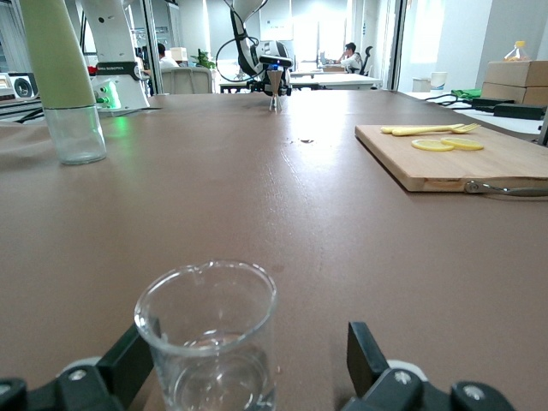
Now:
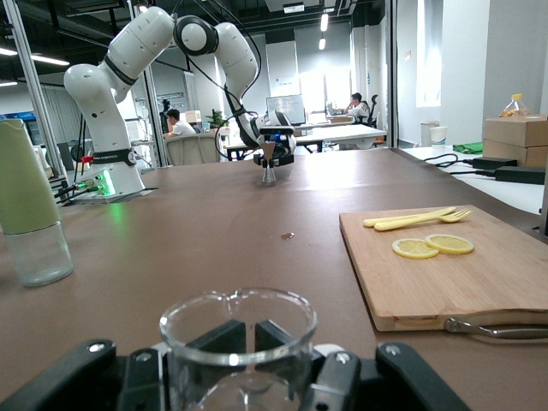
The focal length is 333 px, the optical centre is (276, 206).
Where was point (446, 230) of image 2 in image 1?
[457, 137]
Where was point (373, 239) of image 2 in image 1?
[392, 140]
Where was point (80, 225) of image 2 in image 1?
hidden
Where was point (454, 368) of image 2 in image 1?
[475, 210]
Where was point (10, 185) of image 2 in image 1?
[51, 57]
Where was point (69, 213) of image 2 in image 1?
hidden
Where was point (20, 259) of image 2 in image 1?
[60, 135]
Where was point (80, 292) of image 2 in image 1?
[120, 168]
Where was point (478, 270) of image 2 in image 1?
[489, 157]
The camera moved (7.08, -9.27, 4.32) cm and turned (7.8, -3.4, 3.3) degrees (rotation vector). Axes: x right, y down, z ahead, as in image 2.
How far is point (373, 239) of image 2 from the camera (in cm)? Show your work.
Same point in image 1: (392, 140)
Lens distortion: small
With the camera's turn undone = (392, 140) rotated by (-7.8, 3.4, -3.3) degrees = (409, 178)
Shift in y = 178 - 239 = -61 px
Pixels from centre = 178 - 206 = -28 px
Depth = (focal length * move down - pixels from centre * move ahead) / shift = (333 * (-9.27) - (-28) * 4.32) / (-61) = (-3086.91 - (-120.96)) / (-61) = -2965.95 / (-61) = 48.6 cm
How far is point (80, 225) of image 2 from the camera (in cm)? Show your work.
Same point in image 1: hidden, so can't triangulate
Estimated depth ~ 77.9 cm
